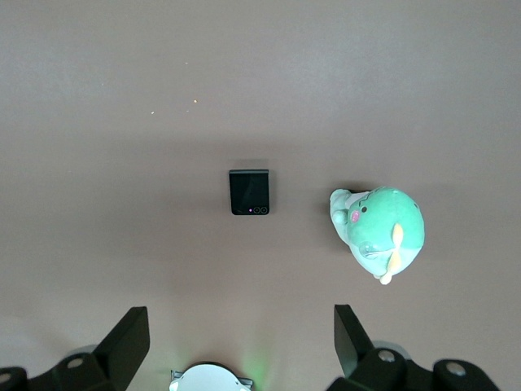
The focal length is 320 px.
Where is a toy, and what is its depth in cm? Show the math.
Location: (378, 221)
Opposite edges: (350, 246), (408, 196)
Span in pixels = sqrt((408 - 350)^2 + (246 - 196)^2) = 77 px
Physical span ≈ 10.1 cm
Distance = focal length * physical span / span in pixels = 320 * 10.1 / 77 = 42.0 cm
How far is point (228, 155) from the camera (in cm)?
56.8
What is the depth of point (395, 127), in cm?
53.0
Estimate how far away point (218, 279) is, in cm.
64.1
